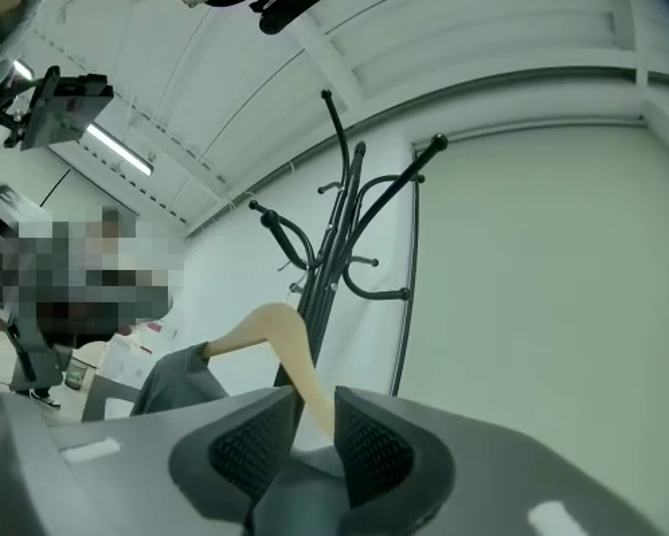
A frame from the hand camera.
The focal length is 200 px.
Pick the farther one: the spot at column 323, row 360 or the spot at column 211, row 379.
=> spot at column 323, row 360
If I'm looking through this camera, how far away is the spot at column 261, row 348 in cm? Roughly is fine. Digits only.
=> 73
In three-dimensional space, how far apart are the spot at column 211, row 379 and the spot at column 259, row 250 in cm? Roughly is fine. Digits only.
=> 110
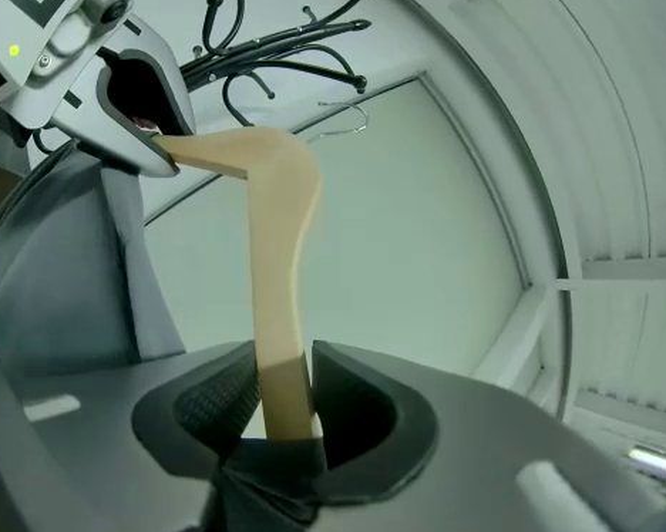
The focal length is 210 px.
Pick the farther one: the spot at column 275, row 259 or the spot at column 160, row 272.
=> spot at column 160, row 272
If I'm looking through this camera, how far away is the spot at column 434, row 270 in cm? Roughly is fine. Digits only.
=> 100
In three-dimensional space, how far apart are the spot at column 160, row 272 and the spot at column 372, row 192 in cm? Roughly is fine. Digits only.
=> 87
